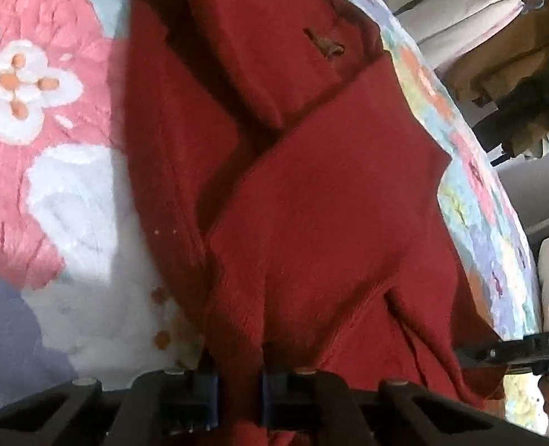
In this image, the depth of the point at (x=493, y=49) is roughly 0.961 m.
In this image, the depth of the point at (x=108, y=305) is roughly 0.131 m.
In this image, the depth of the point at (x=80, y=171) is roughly 0.141 m.
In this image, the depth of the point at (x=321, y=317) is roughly 0.170 m.
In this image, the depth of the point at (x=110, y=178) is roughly 0.150 m.
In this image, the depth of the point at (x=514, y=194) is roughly 1.422 m.
